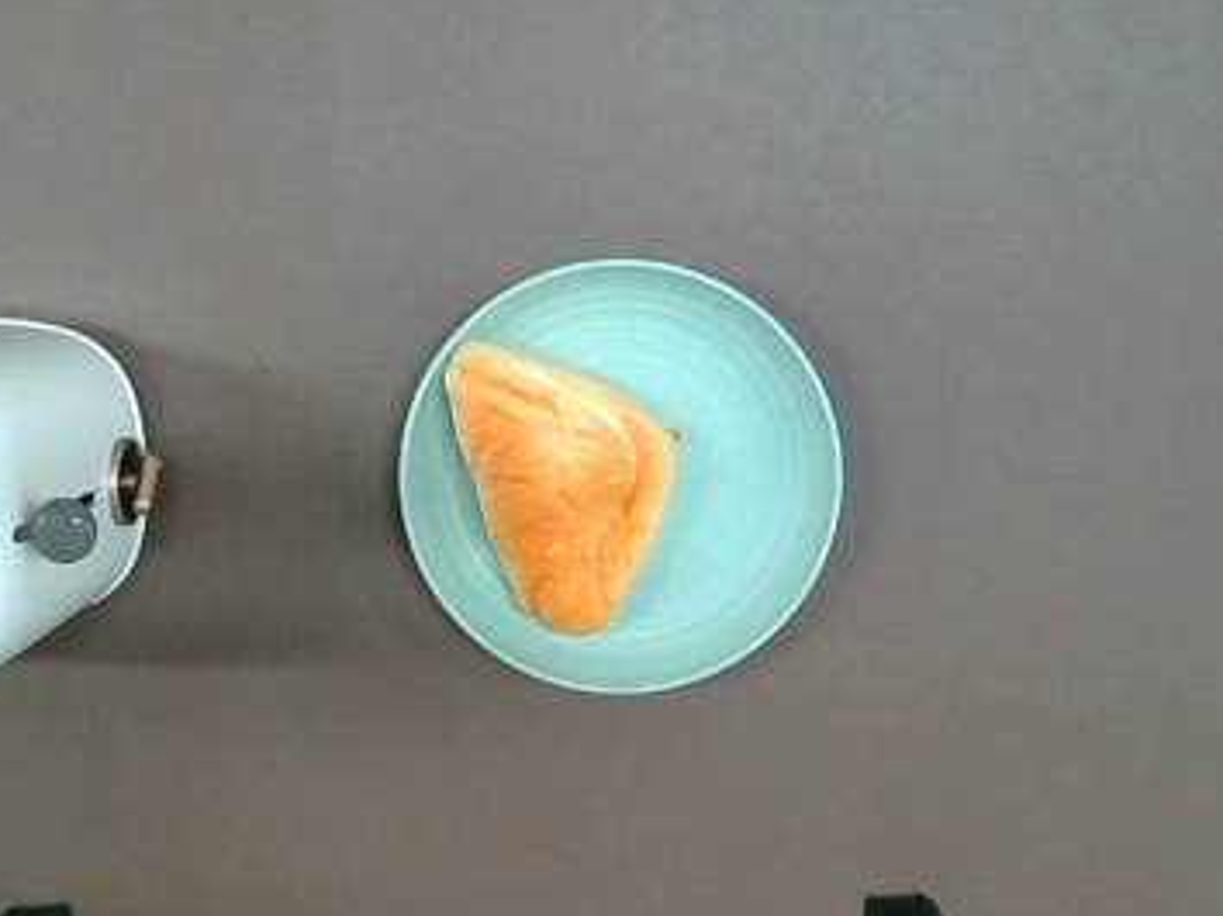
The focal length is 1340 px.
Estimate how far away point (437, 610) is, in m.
0.632
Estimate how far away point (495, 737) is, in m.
0.640
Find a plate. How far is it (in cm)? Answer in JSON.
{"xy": [779, 482], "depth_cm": 60.8}
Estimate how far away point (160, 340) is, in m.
0.616
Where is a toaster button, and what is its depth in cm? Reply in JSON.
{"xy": [60, 530], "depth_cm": 49.0}
